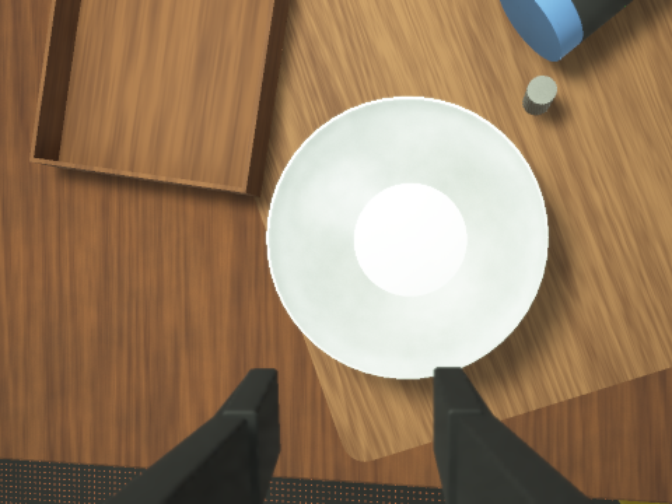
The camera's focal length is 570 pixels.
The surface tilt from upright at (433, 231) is 90 degrees.
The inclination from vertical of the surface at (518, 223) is 41 degrees.
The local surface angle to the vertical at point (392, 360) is 30 degrees.
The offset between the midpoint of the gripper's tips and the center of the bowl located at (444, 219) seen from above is 2.2 in.
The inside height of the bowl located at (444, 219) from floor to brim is 2.0 in.
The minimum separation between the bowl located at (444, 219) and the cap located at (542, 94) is 1.4 in.
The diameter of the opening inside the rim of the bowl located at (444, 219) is 6.3 in.
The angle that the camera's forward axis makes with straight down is 13 degrees.
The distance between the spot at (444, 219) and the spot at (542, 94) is 3.8 in.
